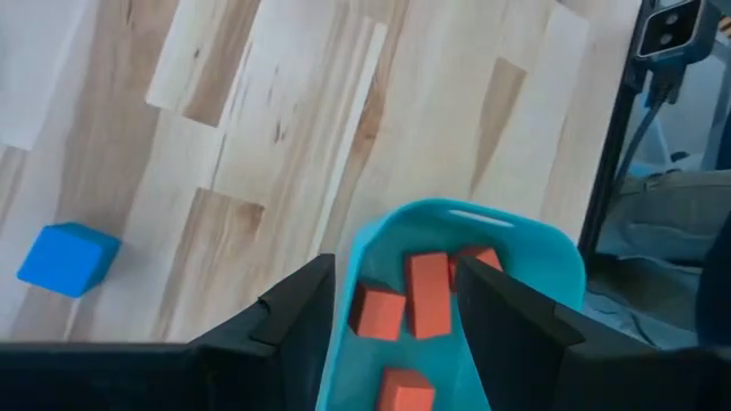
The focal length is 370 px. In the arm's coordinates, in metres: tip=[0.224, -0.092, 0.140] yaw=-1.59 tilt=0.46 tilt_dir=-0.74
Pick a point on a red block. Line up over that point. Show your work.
Red block: at (427, 266)
Going straight down, the gripper lands at: (313, 234)
Gap right in the picture ≈ 0.079 m
Gap up in the picture ≈ -0.023 m
Picture right, in the arm's axes = (cos(yaw), sin(yaw)) = (cos(-1.59), sin(-1.59)) = (-0.019, -1.000)
Picture up, in the arm's axes = (-sin(yaw), cos(yaw)) = (1.000, -0.019)
Move = gap right * picture right + gap up * picture up = 0.079 * (-0.019, -1.000) + (-0.023) * (1.000, -0.019) = (-0.025, -0.079) m
New position = tip + move = (0.224, -0.092) + (-0.025, -0.079) = (0.199, -0.171) m
Distance to move = sqrt((-0.025)^2 + (-0.079)^2) = 0.083 m
Lined up before moving (within 0.02 m)? 0.083 >= 0.02, so no
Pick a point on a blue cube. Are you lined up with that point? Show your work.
Blue cube: at (72, 255)
Going straight down, the gripper lands at: (313, 234)
Gap right in the picture ≈ -0.131 m
Gap up in the picture ≈ -0.006 m
Picture right, in the arm's axes = (cos(yaw), sin(yaw)) = (cos(-1.59), sin(-1.59)) = (-0.019, -1.000)
Picture up, in the arm's axes = (-sin(yaw), cos(yaw)) = (1.000, -0.019)
Move = gap right * picture right + gap up * picture up = -0.131 * (-0.019, -1.000) + (-0.006) * (1.000, -0.019) = (-0.004, 0.131) m
New position = tip + move = (0.224, -0.092) + (-0.004, 0.131) = (0.220, 0.039) m
Distance to move = sqrt((-0.004)^2 + 0.131^2) = 0.131 m
Lined up (within 0.02 m)? 0.131 >= 0.02, so no
